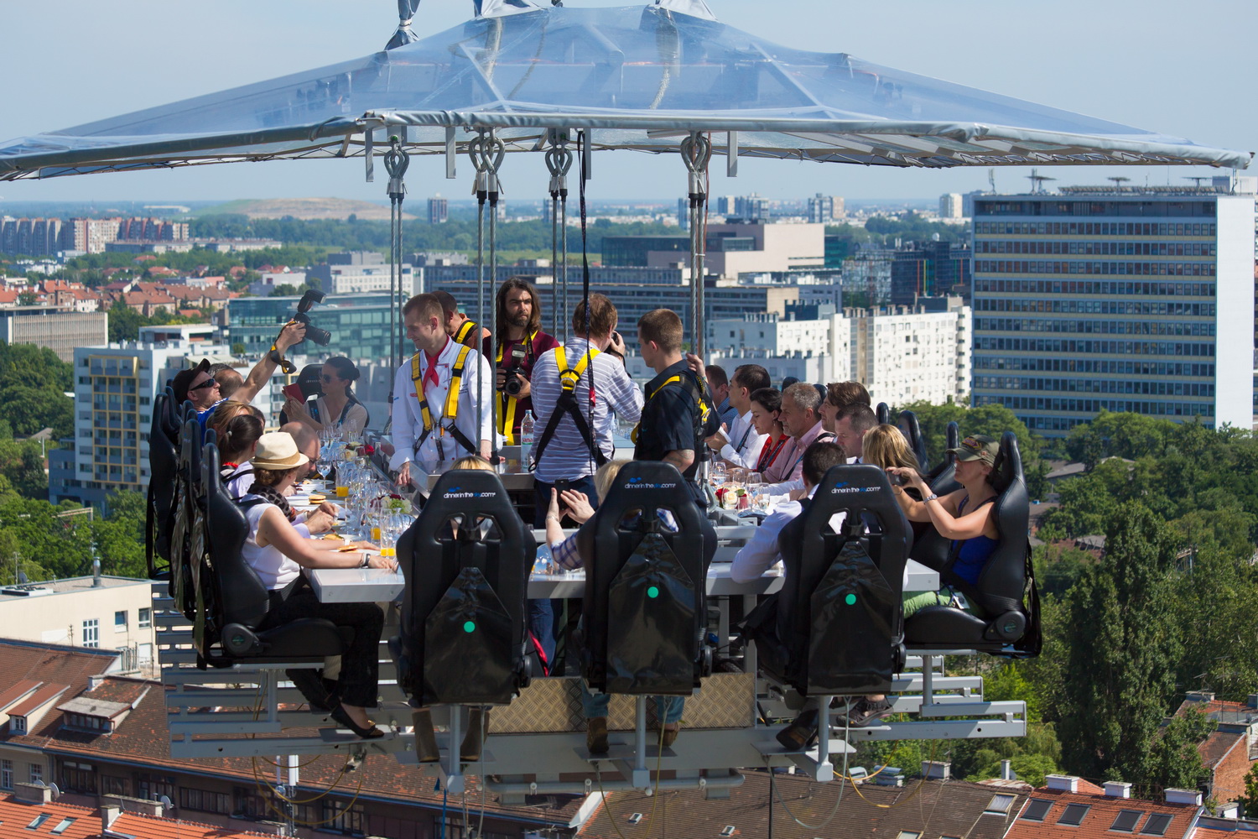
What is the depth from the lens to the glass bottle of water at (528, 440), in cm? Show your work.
Edges: (528, 410), (527, 470)
Physical size across the view: about 37.4 cm
Size in the image = sqrt((528 - 527)^2 + (470 - 410)^2) = 60 px
Focal length: about 1780 px
Depth = focal length * physical size / size in the image = 1780 * 37.4 / 60 = 1109.5 cm
